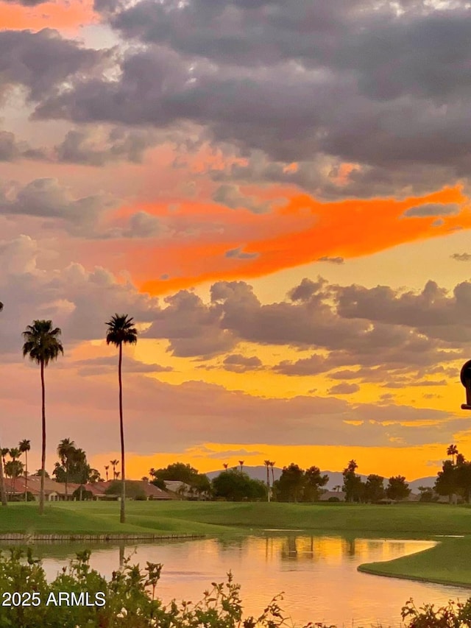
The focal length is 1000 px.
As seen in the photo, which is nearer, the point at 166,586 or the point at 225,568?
the point at 166,586

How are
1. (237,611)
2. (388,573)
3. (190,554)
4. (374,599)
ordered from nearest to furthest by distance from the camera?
1. (237,611)
2. (374,599)
3. (388,573)
4. (190,554)

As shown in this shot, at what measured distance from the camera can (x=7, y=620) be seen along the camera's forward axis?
13.3 m

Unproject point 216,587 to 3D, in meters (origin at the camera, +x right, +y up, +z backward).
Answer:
(-0.26, -3.73, -13.71)

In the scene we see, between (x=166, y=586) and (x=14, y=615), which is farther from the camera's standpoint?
(x=166, y=586)

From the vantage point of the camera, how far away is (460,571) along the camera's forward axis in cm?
5603

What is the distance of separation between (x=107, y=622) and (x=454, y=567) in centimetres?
4841

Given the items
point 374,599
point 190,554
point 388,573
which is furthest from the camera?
point 190,554

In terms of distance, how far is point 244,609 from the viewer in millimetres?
39781

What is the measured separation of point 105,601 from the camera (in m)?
13.6

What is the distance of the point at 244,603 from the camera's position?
4225 cm

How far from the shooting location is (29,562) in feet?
46.8

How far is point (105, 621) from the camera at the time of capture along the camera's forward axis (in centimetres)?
1278

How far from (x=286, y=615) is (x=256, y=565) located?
1006 inches

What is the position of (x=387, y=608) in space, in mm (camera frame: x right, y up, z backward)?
(6304, -12210, -41625)

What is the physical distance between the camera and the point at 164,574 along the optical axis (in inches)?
2202

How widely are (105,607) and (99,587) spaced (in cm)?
63

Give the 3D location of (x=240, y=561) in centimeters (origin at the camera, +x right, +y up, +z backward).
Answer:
(33, -1682, -6825)

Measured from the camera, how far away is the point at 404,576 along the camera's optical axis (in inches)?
2245

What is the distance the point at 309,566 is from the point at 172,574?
1302 centimetres

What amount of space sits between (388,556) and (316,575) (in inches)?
854

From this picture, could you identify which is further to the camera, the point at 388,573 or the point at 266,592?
the point at 388,573

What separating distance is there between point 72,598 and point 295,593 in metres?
36.0
